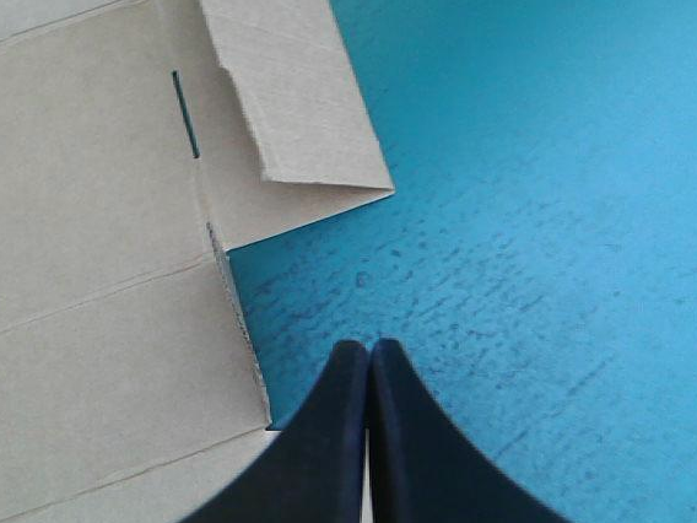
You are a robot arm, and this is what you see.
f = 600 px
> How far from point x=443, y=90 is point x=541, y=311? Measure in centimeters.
~14.2 centimeters
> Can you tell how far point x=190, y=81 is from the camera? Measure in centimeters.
~36.8 centimeters
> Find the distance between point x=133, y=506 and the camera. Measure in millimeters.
~329 millimeters
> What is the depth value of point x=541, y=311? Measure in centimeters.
~33.4 centimeters
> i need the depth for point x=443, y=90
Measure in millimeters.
~360 millimeters
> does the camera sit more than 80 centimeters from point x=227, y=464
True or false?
False
